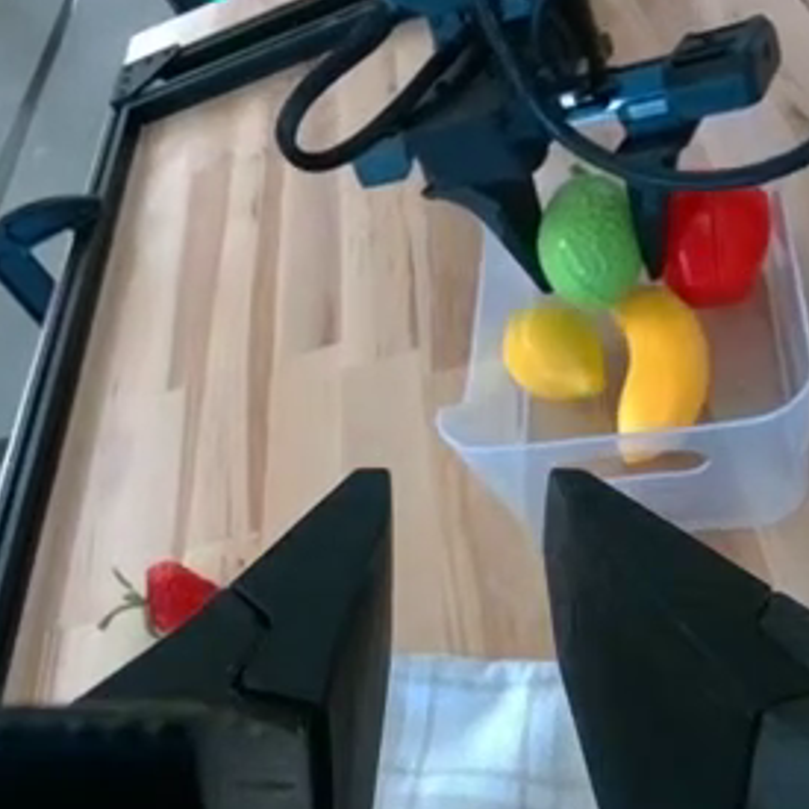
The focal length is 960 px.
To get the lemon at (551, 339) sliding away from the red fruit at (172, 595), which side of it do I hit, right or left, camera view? Left.
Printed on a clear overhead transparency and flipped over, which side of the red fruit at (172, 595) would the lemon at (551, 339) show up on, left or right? Left.
